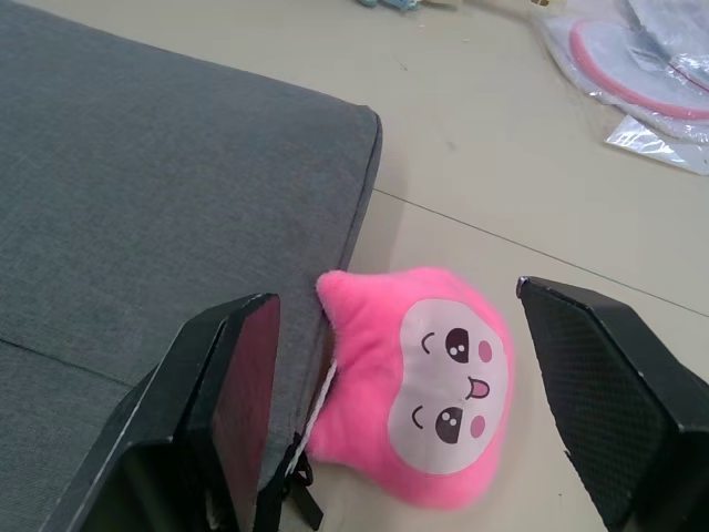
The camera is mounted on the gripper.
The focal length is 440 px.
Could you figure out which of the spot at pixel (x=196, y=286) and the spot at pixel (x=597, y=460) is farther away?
The spot at pixel (x=196, y=286).
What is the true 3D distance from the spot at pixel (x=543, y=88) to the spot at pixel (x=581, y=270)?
21.5 cm.
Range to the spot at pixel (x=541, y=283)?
9.7 cm.
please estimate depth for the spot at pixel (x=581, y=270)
30.4 cm.
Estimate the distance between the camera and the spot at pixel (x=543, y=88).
42.4 cm.
